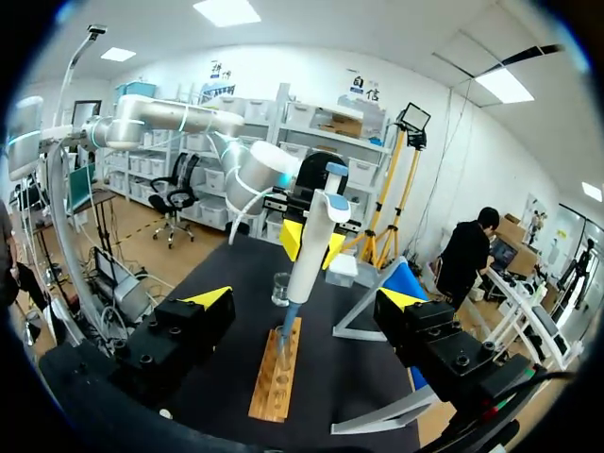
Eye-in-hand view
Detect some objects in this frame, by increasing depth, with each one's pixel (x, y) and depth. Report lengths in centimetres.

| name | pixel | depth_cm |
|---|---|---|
| glass beaker | [279, 298] | 53.7 |
| white storage bin | [343, 271] | 67.4 |
| white storage bin | [298, 114] | 172.7 |
| white metal shelf | [318, 132] | 174.7 |
| white storage bin | [257, 110] | 178.6 |
| black office chair | [182, 196] | 179.9 |
| white storage bin | [298, 151] | 182.7 |
| white storage bin | [360, 172] | 182.8 |
| white storage bin | [193, 142] | 188.4 |
| white storage bin | [214, 176] | 200.0 |
| white storage bin | [158, 165] | 207.6 |
| white storage bin | [213, 210] | 210.2 |
| white storage bin | [144, 162] | 211.1 |
| white storage bin | [275, 221] | 218.3 |

